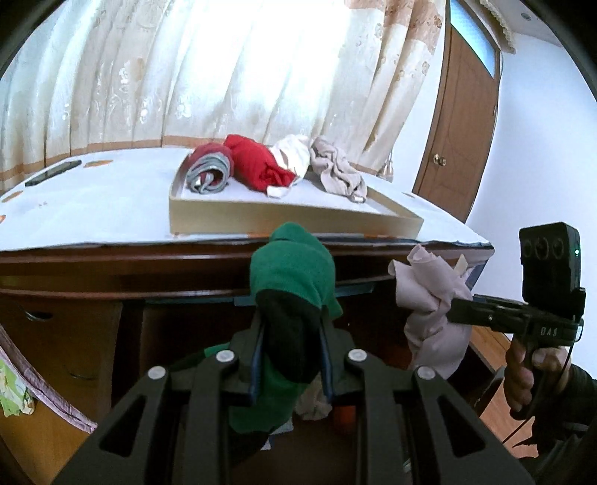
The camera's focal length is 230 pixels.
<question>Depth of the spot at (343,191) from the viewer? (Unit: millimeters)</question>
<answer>~380 mm</answer>
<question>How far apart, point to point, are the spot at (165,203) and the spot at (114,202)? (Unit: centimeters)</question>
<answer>~6.6 cm</answer>
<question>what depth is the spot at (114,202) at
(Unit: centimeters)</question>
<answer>~19.3 cm</answer>
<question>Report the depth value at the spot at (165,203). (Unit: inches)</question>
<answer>~8.5 in</answer>
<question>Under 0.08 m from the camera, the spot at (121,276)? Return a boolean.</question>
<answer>false</answer>
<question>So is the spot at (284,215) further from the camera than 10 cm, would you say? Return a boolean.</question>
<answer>true</answer>
